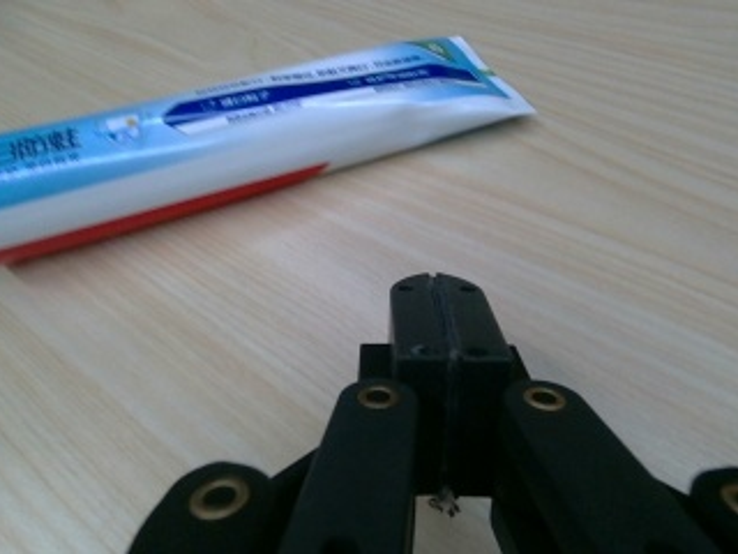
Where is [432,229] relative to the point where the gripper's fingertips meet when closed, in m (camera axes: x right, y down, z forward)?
(0.008, -0.021, 0.047)

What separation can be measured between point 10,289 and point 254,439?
9.9cm

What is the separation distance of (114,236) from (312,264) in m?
0.070

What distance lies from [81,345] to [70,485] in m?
0.040

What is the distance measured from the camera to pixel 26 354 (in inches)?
5.83

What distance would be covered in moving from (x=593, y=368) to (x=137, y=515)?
0.119m

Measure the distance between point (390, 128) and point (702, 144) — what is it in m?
0.107

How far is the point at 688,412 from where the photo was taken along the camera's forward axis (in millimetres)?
121

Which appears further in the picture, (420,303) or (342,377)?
(342,377)

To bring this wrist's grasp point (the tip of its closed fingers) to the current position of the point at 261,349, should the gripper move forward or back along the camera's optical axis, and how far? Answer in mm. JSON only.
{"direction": "forward", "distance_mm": 30}

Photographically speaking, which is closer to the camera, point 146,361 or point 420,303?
point 420,303

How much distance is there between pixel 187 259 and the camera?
0.162m

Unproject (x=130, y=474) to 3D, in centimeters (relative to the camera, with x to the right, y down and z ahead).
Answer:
(-6.0, 4.9, 12.6)

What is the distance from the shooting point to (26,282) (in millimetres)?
163

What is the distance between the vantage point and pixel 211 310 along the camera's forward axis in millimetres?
150

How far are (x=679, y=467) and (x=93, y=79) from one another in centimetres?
25.7

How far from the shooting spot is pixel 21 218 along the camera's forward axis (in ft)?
0.477

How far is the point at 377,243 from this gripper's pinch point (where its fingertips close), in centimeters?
5.0

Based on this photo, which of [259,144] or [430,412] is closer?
[430,412]

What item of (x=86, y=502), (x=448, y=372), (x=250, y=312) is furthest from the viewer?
(x=250, y=312)

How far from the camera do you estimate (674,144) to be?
0.169 metres

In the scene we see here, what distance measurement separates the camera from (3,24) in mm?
255

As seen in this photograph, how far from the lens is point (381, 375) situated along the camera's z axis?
0.273 ft

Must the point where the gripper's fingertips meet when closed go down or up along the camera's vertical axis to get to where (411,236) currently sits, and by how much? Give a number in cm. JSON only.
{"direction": "up", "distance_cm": 1.9}

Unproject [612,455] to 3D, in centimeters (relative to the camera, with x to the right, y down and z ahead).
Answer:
(2.8, 2.1, 5.7)

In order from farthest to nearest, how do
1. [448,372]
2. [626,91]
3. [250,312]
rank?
1. [626,91]
2. [250,312]
3. [448,372]

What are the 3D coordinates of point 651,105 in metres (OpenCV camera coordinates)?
(0.104, -0.063, 0.181)
